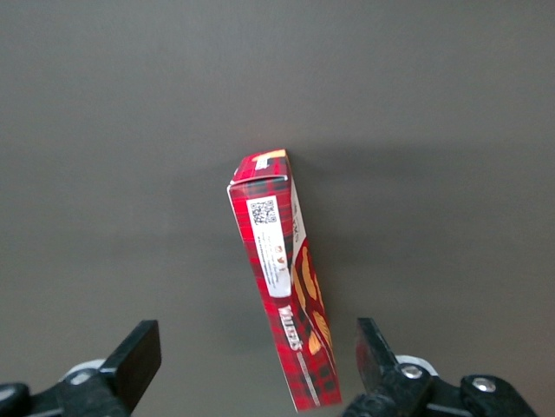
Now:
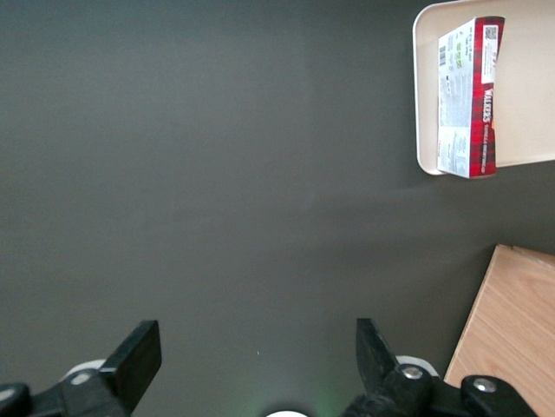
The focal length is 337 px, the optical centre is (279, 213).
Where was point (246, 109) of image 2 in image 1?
[324, 65]
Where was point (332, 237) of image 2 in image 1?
[430, 301]
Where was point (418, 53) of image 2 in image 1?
out of view
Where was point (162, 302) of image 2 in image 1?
hidden
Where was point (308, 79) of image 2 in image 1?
[456, 17]
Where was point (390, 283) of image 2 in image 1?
[504, 375]
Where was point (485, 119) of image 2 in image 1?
out of view
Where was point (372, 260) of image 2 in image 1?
[485, 340]
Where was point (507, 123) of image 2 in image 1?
out of view
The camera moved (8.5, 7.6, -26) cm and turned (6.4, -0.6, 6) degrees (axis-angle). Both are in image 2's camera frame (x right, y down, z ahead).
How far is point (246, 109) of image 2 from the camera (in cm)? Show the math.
Same point in image 1: (324, 65)
Lens distortion: small
Without the rotation = (324, 65) rotated by (-6.4, 0.6, -6) degrees = (312, 104)
Disparity in x = 312 - 246 = 66 px
Pixels from centre = 312 - 279 = 33 px
Depth = (focal length * move right - pixels from centre * move ahead) / disparity = (337 * 8.5 - 33 * (-26)) / 66 = (2864.5 - (-858)) / 66 = 3722.5 / 66 = 56.4 cm
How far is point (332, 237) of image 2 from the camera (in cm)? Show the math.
Same point in image 1: (430, 301)
Lens distortion: small
Without the rotation = (430, 301) rotated by (-6.4, 0.6, -6) degrees = (450, 326)
Disparity in x = 450 - 332 = 118 px
Pixels from centre = 450 - 279 = 171 px
Depth = (focal length * move right - pixels from centre * move ahead) / disparity = (337 * 8.5 - 171 * (-26)) / 118 = (2864.5 - (-4446)) / 118 = 7310.5 / 118 = 62.0 cm
